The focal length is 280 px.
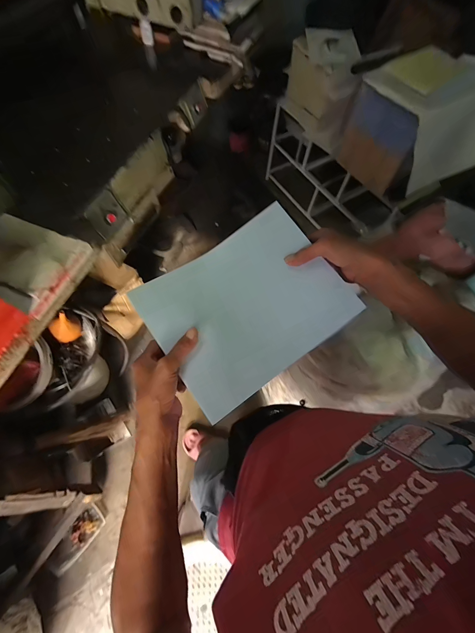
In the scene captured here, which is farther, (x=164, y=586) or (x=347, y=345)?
(x=347, y=345)

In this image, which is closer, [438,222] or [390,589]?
[390,589]

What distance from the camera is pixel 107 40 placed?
122.6 cm

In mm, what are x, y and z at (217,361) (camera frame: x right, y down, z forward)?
(-27, 60, 369)

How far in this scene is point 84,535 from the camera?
1.207m

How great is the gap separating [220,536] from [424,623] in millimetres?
450

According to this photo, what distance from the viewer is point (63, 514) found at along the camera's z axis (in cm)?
108.8

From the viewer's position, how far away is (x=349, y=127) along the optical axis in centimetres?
133.4

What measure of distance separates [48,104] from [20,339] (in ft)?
4.527

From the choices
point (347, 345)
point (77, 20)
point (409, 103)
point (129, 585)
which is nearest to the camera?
point (129, 585)

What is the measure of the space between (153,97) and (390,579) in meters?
1.821

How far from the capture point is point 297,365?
42.96 inches

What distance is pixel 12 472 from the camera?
2.860 ft

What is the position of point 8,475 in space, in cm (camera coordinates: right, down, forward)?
(-71.3, 49.4, 86.0)

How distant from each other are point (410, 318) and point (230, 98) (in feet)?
8.227

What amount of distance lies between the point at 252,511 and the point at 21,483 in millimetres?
976

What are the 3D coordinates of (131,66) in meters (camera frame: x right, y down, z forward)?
(-0.498, -1.176, 1.300)

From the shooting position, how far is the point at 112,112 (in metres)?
1.433

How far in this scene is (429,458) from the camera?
0.214 meters

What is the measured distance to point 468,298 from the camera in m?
0.913

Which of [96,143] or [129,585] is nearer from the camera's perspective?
[129,585]

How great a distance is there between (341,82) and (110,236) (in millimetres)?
1231

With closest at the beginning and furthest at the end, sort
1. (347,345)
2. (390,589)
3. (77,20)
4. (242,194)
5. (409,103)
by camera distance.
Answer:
(390,589)
(347,345)
(409,103)
(77,20)
(242,194)
